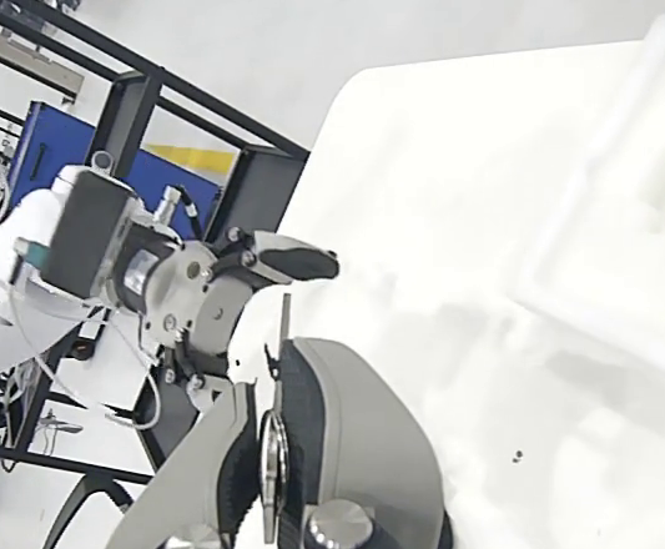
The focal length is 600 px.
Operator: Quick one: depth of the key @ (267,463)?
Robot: 109 millimetres
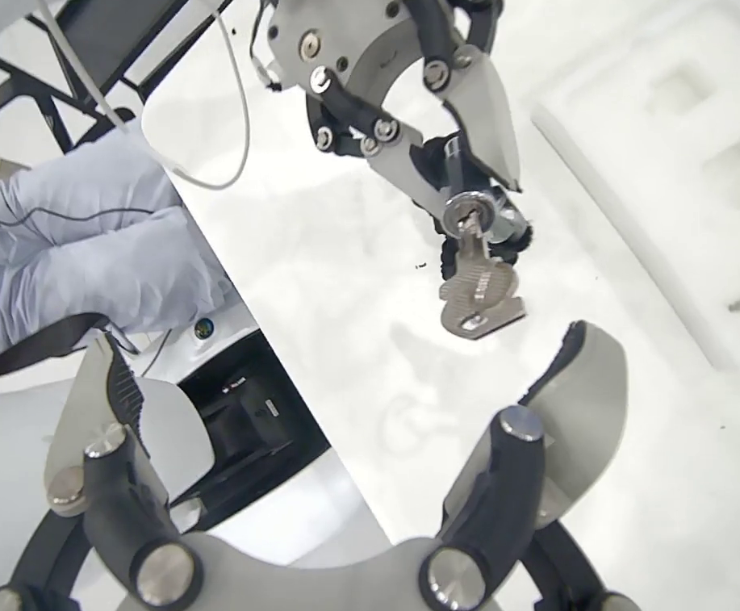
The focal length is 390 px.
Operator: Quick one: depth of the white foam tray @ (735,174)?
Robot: 356 millimetres
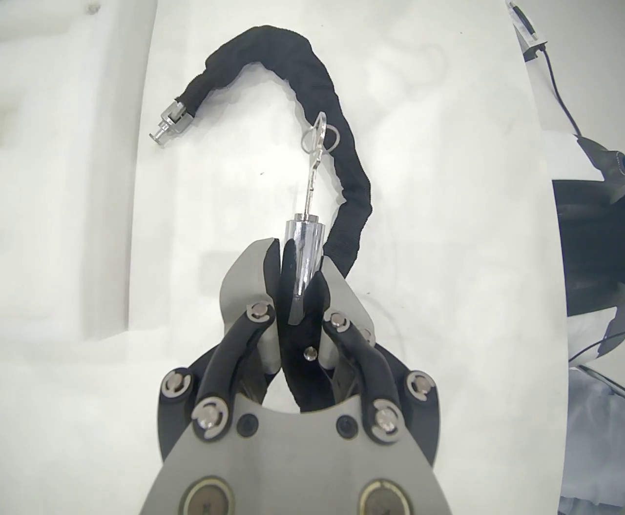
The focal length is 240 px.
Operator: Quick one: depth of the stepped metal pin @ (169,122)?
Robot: 182 millimetres
